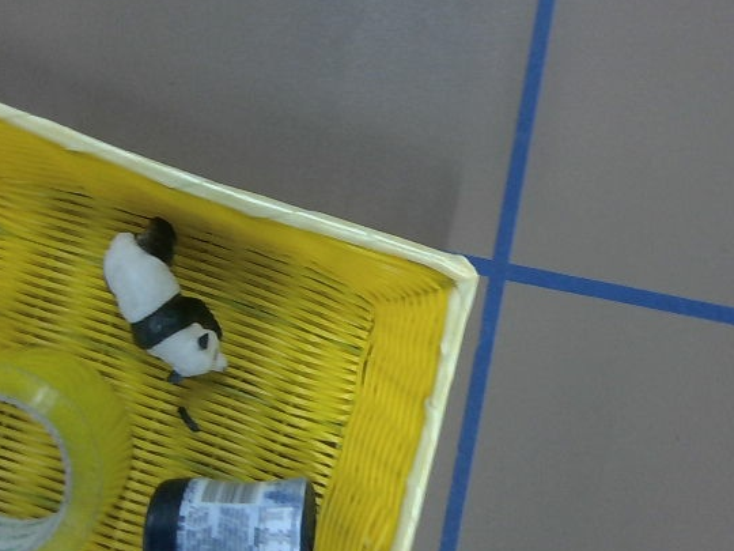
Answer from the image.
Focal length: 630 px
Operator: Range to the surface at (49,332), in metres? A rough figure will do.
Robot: The surface at (49,332) sits about 0.35 metres away.
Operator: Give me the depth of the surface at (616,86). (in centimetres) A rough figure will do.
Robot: 37 centimetres from the camera.
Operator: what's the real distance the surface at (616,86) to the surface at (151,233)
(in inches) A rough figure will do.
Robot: They're about 11 inches apart.
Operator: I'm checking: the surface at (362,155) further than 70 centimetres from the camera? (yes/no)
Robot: No.
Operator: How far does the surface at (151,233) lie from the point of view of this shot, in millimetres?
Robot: Roughly 328 millimetres from the viewpoint.
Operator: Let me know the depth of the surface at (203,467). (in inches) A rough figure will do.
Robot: 14 inches.
